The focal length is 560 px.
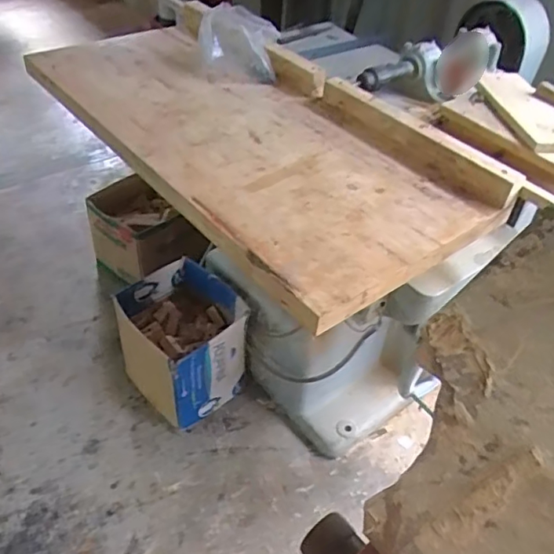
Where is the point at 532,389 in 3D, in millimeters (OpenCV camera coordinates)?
(153, 67, 336)

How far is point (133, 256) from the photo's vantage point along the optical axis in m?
1.760

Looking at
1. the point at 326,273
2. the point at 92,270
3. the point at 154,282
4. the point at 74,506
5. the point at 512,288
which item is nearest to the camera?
the point at 512,288

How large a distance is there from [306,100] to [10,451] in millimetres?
1101

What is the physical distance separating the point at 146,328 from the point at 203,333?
0.148 meters

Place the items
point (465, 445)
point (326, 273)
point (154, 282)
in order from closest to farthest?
1. point (465, 445)
2. point (326, 273)
3. point (154, 282)

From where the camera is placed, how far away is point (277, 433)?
4.992ft

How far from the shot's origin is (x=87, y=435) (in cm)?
145.8

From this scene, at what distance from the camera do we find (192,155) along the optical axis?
988 mm

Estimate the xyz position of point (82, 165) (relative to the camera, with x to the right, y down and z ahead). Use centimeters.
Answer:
(-81.9, -46.6, 236.3)

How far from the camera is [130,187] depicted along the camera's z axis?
6.134 ft

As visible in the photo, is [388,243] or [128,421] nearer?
[388,243]

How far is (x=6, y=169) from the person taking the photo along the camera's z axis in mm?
2272

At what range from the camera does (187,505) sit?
135.1cm

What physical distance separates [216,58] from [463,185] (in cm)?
61.9

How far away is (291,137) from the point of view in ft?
3.488

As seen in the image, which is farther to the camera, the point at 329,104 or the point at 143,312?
the point at 143,312

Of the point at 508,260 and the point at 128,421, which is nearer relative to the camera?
the point at 508,260

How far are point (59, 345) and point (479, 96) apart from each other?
51.42 inches

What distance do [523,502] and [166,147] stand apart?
855 millimetres

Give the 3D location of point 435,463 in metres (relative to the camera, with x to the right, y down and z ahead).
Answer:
(0.091, 0.107, 0.322)

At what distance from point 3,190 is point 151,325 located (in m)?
1.105

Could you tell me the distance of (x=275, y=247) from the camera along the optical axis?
2.667 feet
